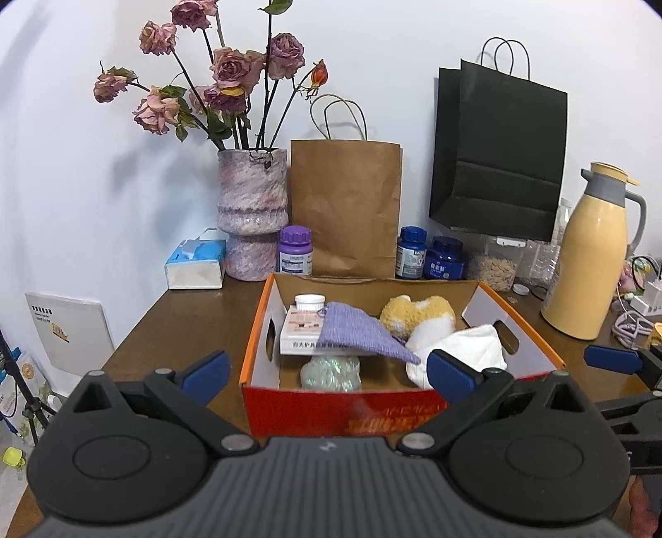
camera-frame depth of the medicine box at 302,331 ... 303 mm
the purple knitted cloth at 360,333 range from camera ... 293 mm
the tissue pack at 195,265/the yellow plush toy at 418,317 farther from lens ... the tissue pack
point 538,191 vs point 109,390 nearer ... point 109,390
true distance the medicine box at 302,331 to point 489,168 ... 446 mm
